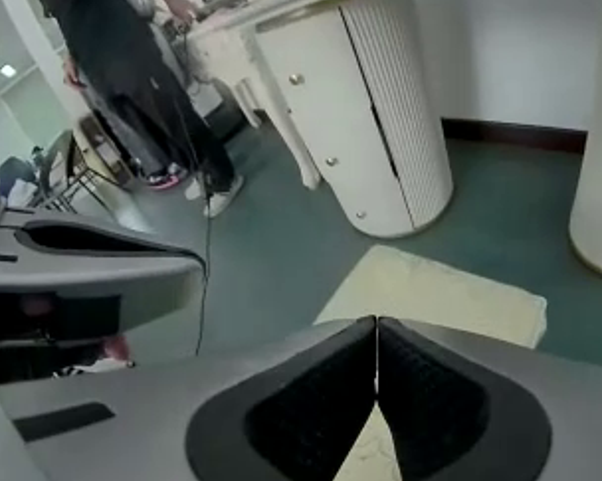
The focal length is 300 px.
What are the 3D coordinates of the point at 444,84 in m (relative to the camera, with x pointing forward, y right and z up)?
(0.922, 0.522, 0.580)

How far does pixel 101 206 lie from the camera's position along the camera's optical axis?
7.708 ft

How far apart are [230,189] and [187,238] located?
32.0 cm

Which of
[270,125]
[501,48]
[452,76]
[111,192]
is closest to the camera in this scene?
[501,48]

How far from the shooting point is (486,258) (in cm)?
73.6

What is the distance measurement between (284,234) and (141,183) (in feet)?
5.408

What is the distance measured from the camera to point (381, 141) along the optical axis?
0.654 meters

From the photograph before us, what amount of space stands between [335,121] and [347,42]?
184 mm

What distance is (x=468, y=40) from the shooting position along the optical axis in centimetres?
72.8

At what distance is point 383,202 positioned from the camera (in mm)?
804

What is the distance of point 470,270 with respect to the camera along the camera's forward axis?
0.743 m

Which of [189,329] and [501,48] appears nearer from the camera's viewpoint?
[501,48]

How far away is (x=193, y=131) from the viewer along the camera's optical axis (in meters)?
1.282

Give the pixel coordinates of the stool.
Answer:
(440, 289)

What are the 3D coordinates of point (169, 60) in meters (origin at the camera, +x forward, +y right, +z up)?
(1.121, -0.596, 0.720)

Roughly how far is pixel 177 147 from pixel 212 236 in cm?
43.5

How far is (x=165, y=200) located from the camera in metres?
1.868

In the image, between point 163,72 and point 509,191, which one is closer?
point 509,191
